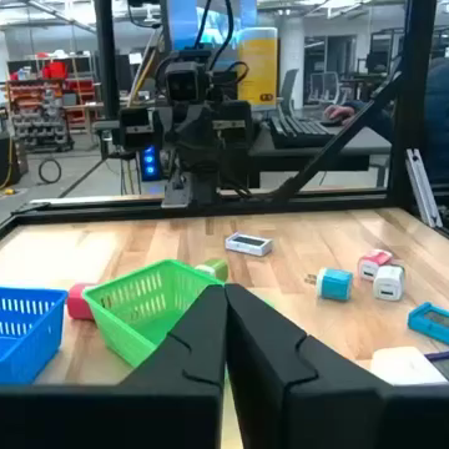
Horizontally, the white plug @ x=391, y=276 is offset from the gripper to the right.
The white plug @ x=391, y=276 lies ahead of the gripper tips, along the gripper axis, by 30.3 cm.
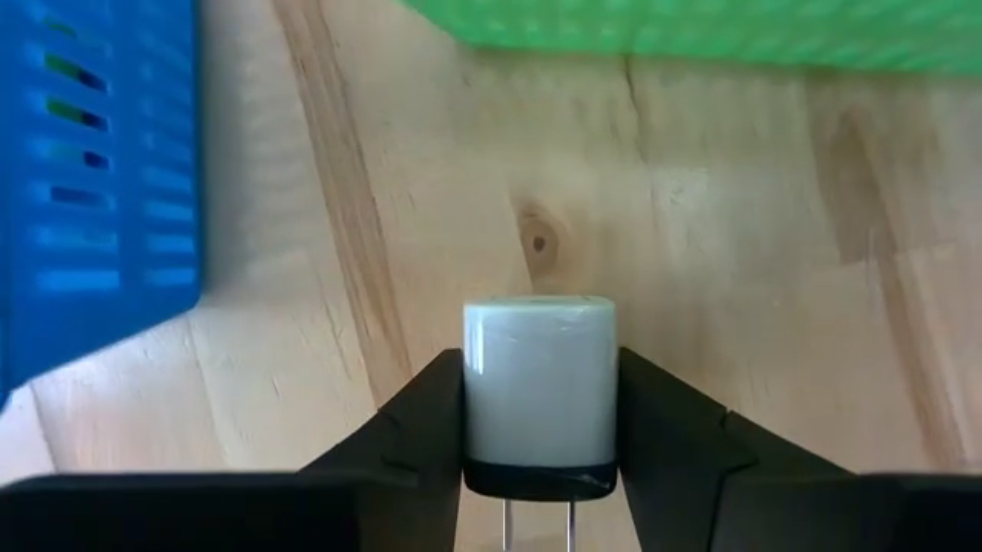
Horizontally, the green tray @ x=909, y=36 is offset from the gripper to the right.
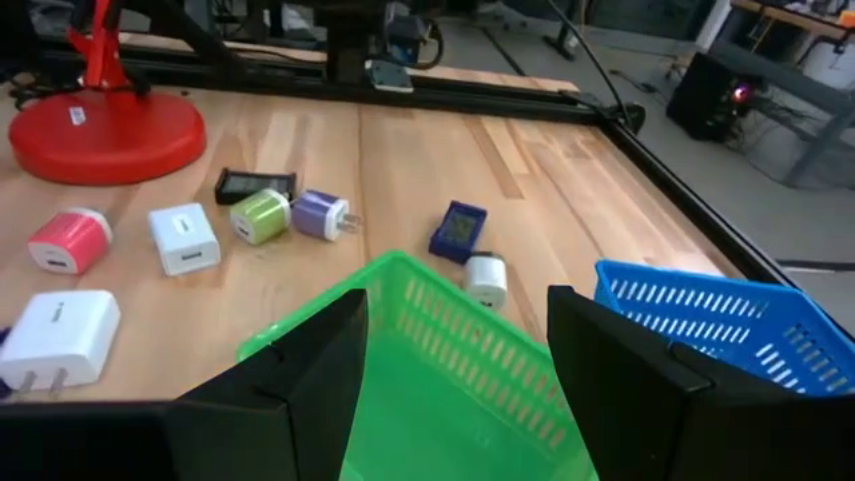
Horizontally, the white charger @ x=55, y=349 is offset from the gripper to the left.
